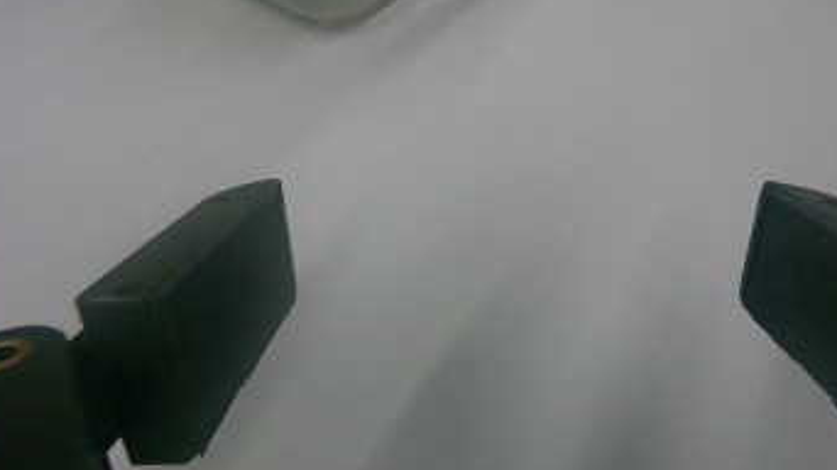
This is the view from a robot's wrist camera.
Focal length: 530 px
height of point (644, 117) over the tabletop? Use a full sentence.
Point (644, 117) is 0 centimetres above the tabletop.
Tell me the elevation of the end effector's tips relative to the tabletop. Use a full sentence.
To bring its tips level with the tabletop, the hand must descend 4 centimetres.
